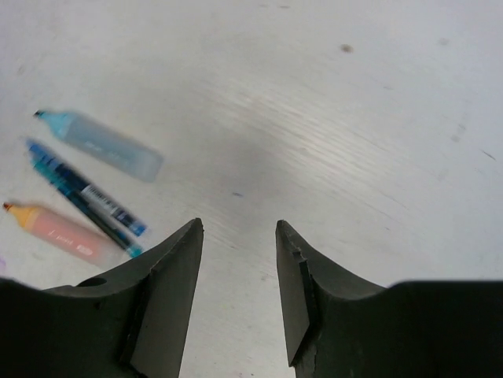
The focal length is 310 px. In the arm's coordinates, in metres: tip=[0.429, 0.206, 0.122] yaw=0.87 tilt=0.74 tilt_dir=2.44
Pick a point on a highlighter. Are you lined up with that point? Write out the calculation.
Highlighter: at (49, 226)
Where the gripper would land if lowered straight down: (244, 194)
Gap right in the picture: about -0.158 m
Gap up in the picture: about -0.026 m
Picture right, in the arm's axes = (cos(yaw), sin(yaw)) = (cos(0.87), sin(0.87)) = (0.645, 0.764)
Picture up, in the arm's axes = (-sin(yaw), cos(yaw)) = (-0.764, 0.645)
Move = gap right * picture right + gap up * picture up = -0.158 * (0.645, 0.764) + (-0.026) * (-0.764, 0.645) = (-0.082, -0.137) m
Target = tip + move = (0.429, 0.206) + (-0.082, -0.137) = (0.347, 0.069) m
Length of the move = sqrt((-0.082)^2 + (-0.137)^2) = 0.160 m
Lined up (within 0.02 m)? 0.160 >= 0.02, so no
